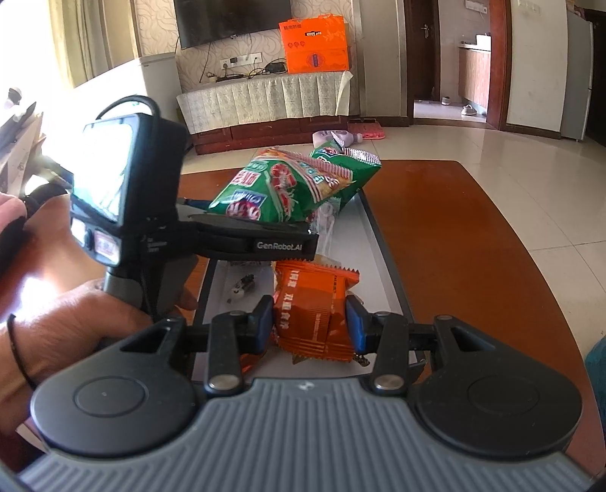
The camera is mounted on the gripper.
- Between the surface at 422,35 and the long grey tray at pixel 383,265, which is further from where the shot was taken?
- The surface at 422,35 is further.
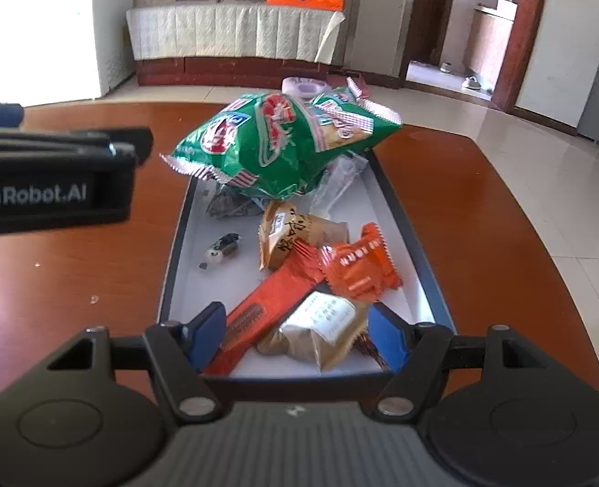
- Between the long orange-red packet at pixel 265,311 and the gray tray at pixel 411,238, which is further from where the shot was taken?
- The gray tray is further.
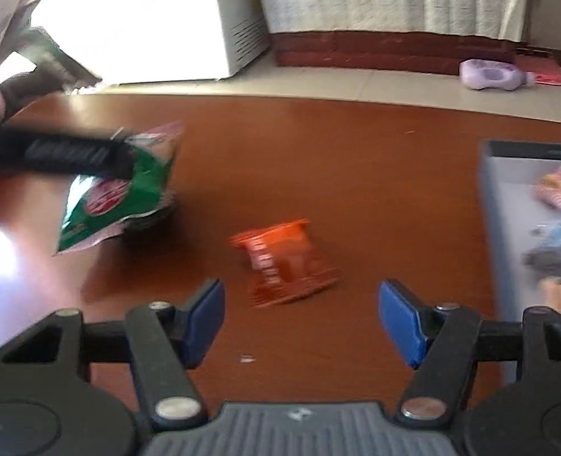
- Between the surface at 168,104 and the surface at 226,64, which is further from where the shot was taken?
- The surface at 226,64 is further.
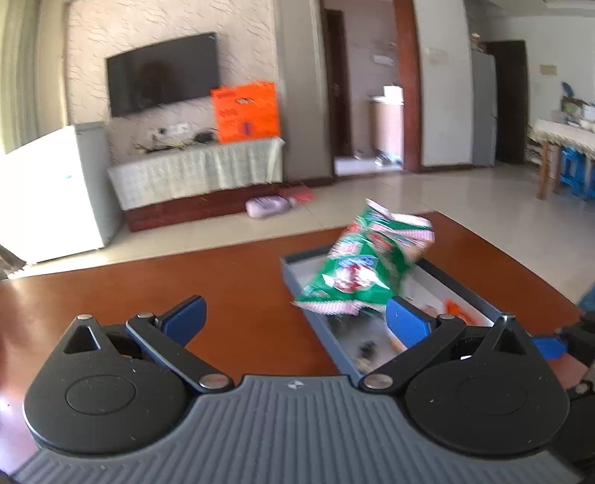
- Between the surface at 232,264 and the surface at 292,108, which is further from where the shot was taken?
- The surface at 292,108 is further.
